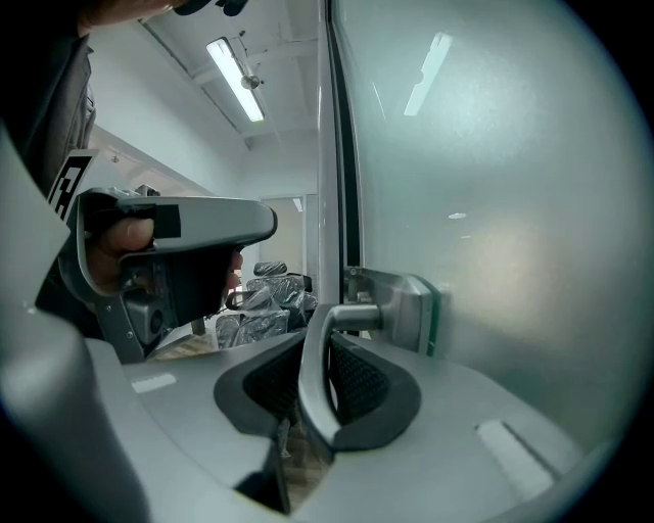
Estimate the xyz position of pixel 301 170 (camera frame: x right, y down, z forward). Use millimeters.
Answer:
(-493, -2025, 3202)

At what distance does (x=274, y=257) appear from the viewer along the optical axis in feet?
10.988

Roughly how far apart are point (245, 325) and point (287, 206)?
278.4cm

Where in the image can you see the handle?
(348, 317)

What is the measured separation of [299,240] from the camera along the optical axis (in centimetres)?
331.4

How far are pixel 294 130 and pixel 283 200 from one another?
5.410ft

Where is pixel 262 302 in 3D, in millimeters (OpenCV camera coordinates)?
(-525, 369, 1245)

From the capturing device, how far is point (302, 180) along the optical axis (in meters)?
3.220

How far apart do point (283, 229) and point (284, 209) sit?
439 mm

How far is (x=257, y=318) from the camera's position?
3.812 feet

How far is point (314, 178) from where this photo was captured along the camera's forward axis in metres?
3.207

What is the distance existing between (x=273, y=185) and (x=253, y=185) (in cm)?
50.0

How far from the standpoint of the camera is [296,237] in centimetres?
332.0

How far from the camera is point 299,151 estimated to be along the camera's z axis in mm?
3136

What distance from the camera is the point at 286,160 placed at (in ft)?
10.474
